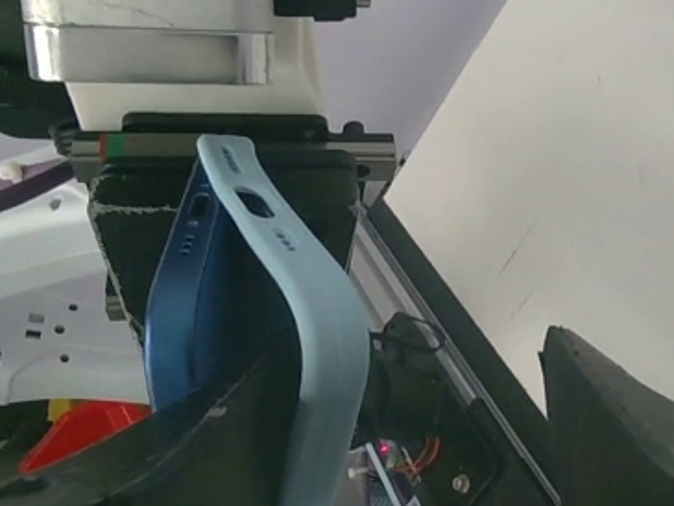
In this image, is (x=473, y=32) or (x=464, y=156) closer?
(x=464, y=156)

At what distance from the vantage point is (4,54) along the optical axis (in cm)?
23.8

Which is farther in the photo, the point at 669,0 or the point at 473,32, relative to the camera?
the point at 473,32

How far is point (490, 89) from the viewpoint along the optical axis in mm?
661

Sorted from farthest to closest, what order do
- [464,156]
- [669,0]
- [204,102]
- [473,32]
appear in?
[473,32] → [464,156] → [669,0] → [204,102]

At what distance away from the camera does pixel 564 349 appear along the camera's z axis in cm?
13.0

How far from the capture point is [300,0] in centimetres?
13.1

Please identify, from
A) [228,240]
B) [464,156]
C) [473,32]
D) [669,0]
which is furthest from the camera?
[473,32]

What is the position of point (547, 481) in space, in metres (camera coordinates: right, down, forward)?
(0.147, 0.160, 0.487)

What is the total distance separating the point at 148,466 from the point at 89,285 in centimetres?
40.0

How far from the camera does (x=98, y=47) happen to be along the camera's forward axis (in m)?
0.127

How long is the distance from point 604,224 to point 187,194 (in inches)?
16.31

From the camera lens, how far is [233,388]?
0.119 m

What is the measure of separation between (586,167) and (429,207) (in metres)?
0.187

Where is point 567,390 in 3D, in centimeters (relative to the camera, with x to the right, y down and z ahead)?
(4.1, 2.5, 12.4)

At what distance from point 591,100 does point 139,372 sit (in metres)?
0.386

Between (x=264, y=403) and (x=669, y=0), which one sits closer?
(x=264, y=403)

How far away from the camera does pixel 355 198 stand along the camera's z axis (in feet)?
0.596

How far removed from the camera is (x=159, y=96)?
179mm

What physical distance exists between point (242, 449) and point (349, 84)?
70.4 centimetres

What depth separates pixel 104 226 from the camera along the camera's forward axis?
0.172 m

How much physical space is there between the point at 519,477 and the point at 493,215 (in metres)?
0.220

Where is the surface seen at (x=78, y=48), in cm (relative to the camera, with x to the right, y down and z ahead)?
(-4.3, -3.4, 12.6)
